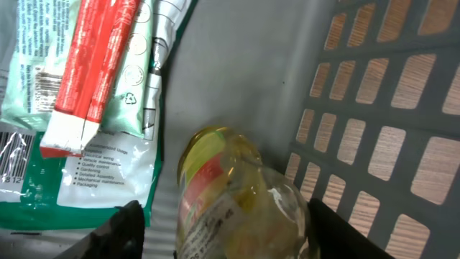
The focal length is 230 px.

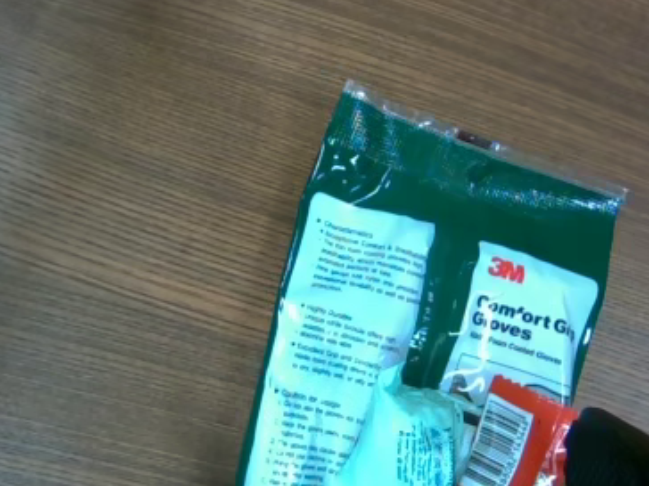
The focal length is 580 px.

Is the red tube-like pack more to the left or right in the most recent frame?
Right.
